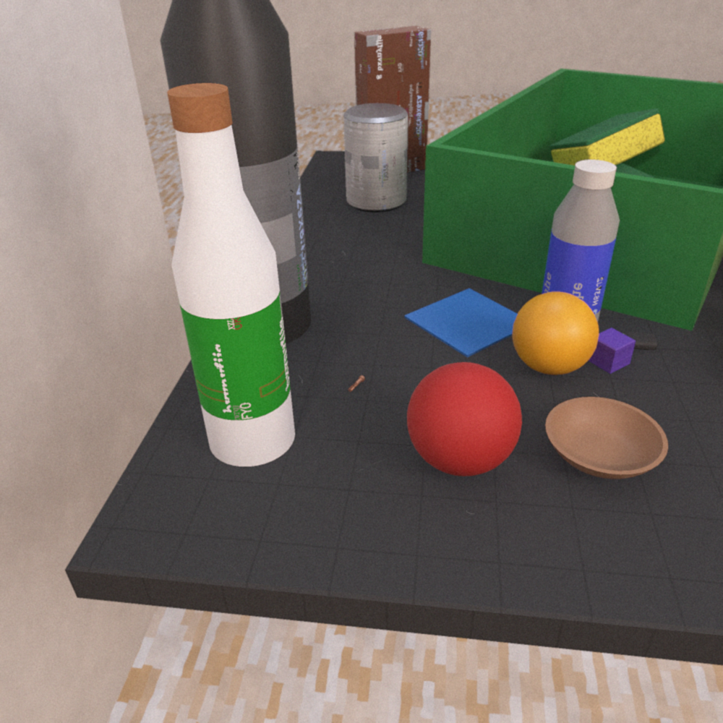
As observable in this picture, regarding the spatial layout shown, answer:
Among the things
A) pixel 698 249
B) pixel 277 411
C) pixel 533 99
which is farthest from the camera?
pixel 533 99

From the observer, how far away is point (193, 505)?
0.41 meters

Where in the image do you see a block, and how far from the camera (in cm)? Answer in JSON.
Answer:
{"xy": [612, 351], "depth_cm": 50.2}

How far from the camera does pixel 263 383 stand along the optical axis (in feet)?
1.33

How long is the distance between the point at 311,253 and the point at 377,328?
16.8 centimetres

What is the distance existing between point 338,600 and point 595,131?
0.65m

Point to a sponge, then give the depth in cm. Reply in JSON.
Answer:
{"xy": [612, 139], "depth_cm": 75.4}

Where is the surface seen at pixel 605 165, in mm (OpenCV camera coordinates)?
(188, -151, 506)

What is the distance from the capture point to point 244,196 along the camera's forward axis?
36.2cm

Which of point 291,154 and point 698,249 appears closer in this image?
point 291,154

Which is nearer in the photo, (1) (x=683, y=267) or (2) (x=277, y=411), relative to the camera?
(2) (x=277, y=411)

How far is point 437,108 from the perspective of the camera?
391.7cm

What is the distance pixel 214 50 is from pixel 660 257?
1.248 ft

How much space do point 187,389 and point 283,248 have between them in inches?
5.22

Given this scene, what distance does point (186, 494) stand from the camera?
418 mm

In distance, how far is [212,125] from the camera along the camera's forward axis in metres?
0.33

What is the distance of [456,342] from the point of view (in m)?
0.55

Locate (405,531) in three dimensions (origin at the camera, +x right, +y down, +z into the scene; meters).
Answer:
(0.026, 0.101, 0.389)

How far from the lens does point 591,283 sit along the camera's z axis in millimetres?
535
